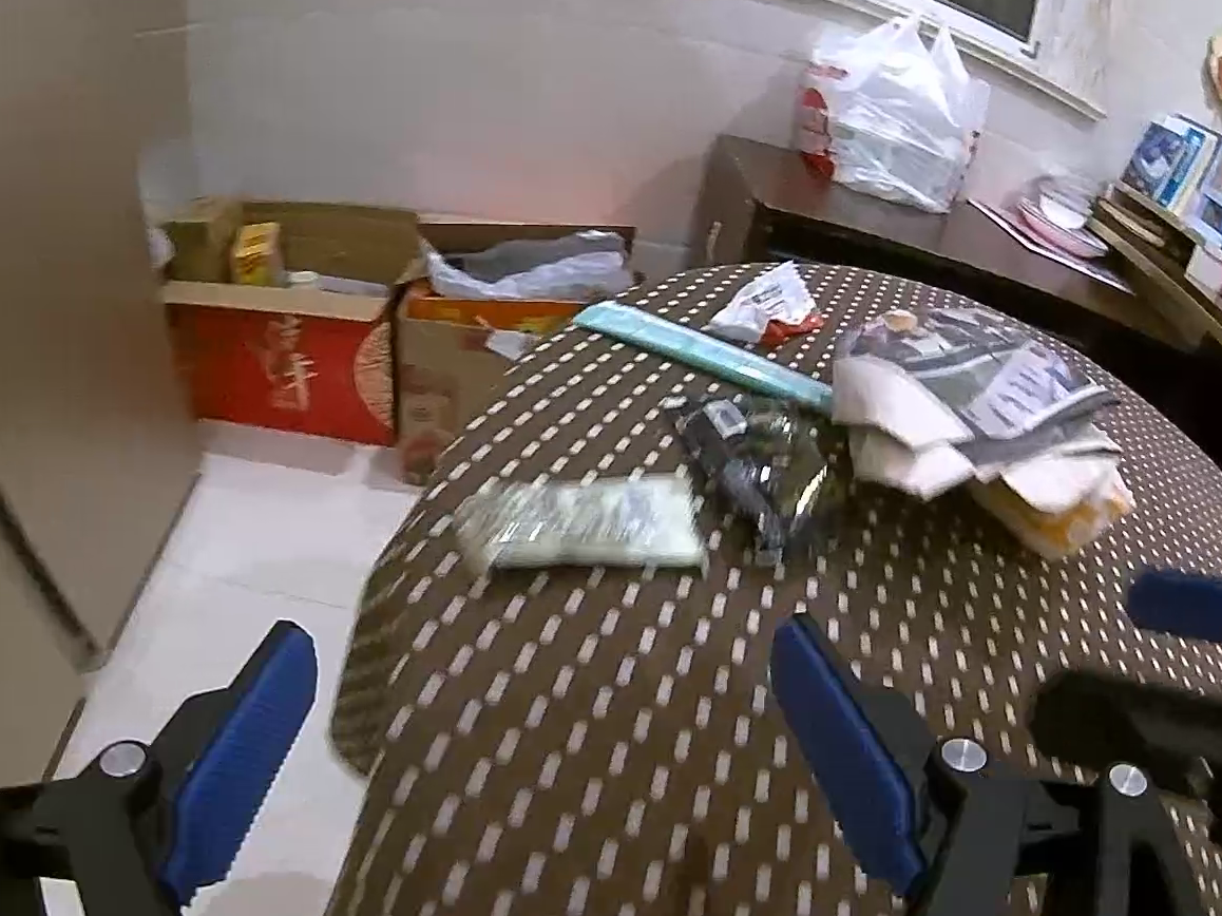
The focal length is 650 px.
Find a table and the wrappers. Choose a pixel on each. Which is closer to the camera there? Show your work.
Table: pixel (645, 800), depth ~ 13.9 cm
Wrappers: pixel (588, 526), depth ~ 18.6 cm
Comparison: 13.9 < 18.6
Answer: table
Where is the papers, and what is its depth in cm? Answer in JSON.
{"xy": [973, 400], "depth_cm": 19.6}
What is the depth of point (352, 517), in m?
1.113
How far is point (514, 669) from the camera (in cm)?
16.3
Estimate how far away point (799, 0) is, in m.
0.846
